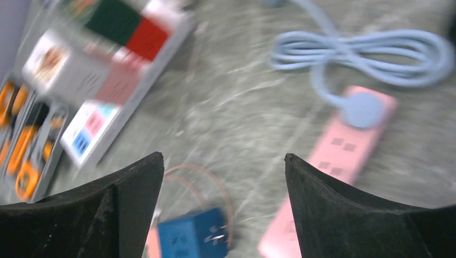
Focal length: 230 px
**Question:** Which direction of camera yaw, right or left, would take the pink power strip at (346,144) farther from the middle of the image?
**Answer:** left

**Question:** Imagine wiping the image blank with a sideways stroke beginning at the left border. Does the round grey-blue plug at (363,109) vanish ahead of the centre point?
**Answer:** no

